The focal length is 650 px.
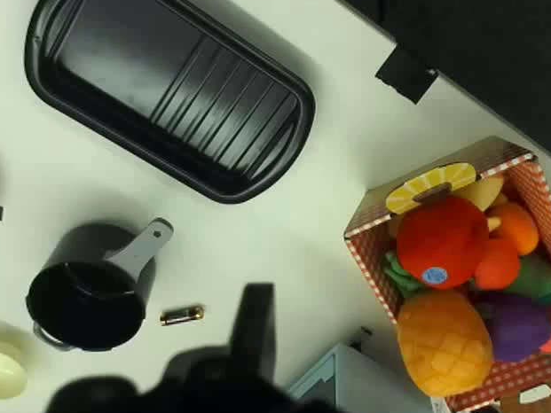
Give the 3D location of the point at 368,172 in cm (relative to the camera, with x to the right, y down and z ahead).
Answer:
(9.4, -3.4, 65.0)

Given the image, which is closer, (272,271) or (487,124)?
(487,124)

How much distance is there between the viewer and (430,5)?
4.383 ft

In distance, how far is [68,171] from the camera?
2.217 ft

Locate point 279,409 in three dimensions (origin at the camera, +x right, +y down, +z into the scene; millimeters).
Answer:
(1, 31, 99)

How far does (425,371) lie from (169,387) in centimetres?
48.6

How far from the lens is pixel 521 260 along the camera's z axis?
0.626 metres

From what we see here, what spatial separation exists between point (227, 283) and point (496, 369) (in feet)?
1.007

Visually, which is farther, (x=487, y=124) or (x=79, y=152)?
(x=79, y=152)

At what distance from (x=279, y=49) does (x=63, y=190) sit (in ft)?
0.892

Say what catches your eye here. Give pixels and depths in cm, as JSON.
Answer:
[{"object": "oven", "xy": [376, 401], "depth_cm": 70.0}]

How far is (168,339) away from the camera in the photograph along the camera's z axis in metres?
0.785

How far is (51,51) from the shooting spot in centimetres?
59.6

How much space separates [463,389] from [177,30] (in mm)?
407

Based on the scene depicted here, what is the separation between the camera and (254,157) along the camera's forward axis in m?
0.642

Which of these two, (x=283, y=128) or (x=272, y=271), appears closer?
(x=283, y=128)

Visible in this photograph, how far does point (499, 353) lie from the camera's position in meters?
0.607

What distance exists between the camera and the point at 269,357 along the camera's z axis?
13.9cm
